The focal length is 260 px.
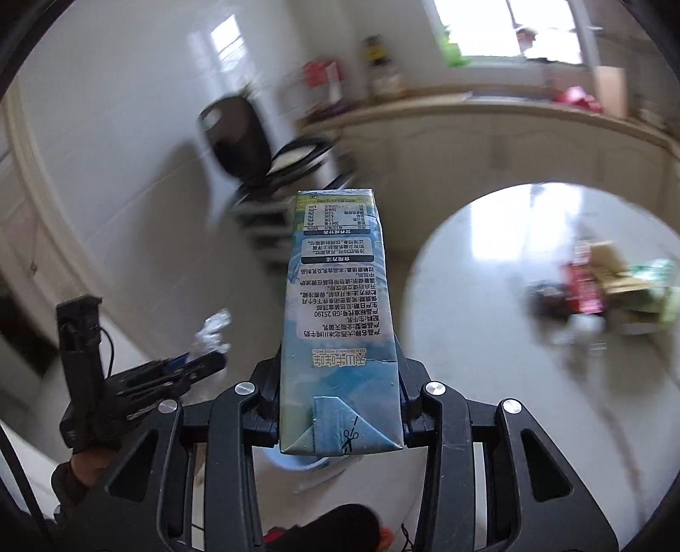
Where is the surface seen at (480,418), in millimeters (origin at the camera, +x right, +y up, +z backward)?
(46, -47, -66)

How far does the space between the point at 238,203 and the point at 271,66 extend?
27.30 inches

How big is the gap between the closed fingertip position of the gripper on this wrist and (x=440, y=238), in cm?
25.1

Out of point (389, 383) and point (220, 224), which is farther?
point (220, 224)

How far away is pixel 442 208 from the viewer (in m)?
1.02

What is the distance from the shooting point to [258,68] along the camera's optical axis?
0.82m

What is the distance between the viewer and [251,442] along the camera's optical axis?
0.07 metres

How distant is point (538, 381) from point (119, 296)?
0.88 m

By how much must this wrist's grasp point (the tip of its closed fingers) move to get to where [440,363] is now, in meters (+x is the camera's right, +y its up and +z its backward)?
(0.086, -0.040, -0.073)

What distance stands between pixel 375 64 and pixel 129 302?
150.9 cm

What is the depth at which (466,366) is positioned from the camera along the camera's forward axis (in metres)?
0.19

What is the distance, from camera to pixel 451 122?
76.3 cm

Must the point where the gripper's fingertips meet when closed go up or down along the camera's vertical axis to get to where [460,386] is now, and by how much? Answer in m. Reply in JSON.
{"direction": "down", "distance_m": 0.055}

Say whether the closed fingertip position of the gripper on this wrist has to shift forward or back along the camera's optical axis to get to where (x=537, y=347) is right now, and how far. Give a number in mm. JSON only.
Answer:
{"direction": "forward", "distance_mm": 46}

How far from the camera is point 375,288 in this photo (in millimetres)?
97

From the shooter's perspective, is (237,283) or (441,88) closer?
(237,283)

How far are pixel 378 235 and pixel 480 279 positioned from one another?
0.20 metres

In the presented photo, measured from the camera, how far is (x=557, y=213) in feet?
0.93

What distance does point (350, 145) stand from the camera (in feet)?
3.33

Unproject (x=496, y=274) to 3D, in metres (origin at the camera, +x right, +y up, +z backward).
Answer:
(0.173, -0.002, -0.251)

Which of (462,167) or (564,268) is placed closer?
(564,268)

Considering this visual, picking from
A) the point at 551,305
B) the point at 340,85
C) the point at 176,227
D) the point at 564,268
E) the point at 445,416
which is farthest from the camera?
the point at 340,85

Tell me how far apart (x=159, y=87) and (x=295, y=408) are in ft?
3.10

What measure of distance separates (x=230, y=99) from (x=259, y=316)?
800 millimetres

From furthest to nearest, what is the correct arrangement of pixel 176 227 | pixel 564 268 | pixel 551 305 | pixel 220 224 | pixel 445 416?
pixel 220 224
pixel 176 227
pixel 564 268
pixel 551 305
pixel 445 416

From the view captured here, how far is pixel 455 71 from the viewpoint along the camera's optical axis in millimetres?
962

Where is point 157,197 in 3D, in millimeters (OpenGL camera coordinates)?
(-538, 227, -621)
